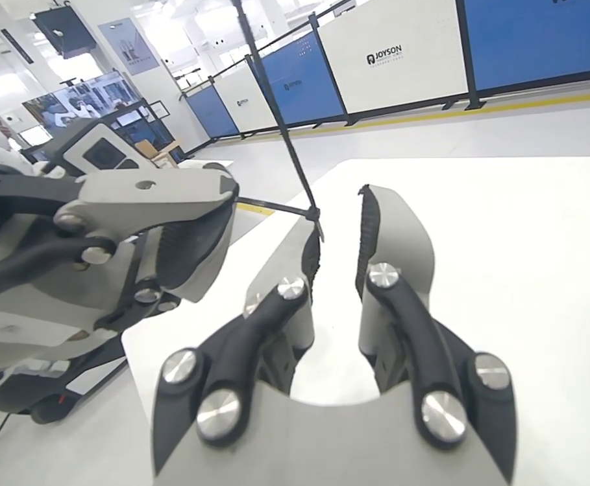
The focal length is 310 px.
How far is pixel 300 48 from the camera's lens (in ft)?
9.647

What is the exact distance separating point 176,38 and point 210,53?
2.039 feet

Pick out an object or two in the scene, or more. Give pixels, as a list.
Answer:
- black zip tie (258, 70)

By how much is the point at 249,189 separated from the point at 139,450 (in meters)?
2.074

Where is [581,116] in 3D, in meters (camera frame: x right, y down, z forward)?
(1.646, -0.721, 1.364)

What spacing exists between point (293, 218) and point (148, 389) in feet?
1.148

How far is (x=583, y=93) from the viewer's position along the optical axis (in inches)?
58.68

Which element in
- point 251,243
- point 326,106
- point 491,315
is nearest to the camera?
point 491,315

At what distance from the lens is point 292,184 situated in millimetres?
2498

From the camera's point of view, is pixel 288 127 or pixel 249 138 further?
pixel 249 138

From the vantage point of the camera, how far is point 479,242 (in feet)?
1.068

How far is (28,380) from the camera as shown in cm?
145.7

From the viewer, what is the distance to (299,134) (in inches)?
140.36

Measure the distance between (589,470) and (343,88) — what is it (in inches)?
129.50

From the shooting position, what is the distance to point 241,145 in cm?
440.1

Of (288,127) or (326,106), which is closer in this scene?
(326,106)

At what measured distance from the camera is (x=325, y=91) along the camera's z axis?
3.084 metres

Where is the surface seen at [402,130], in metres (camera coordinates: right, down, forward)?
(0.951, -0.978, 2.316)
